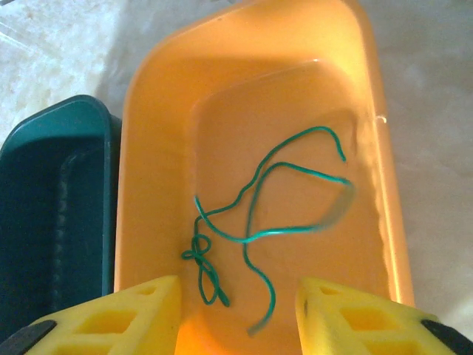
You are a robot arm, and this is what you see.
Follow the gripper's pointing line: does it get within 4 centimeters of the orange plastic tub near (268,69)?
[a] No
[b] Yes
[a] No
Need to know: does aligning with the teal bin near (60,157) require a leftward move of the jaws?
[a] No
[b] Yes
[b] Yes
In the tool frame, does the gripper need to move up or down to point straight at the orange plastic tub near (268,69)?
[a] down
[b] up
[b] up
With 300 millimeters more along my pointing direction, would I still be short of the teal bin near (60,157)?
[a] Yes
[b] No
[b] No
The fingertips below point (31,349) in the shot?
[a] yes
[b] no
[b] no
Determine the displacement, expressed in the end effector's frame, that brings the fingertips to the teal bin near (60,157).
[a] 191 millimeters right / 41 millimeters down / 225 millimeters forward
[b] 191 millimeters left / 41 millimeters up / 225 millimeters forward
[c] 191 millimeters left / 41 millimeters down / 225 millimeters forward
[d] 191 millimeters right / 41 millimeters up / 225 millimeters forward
[c] 191 millimeters left / 41 millimeters down / 225 millimeters forward
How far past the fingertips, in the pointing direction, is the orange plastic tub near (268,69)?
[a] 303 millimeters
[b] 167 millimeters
[b] 167 millimeters
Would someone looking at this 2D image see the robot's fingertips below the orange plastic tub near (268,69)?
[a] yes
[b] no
[a] yes
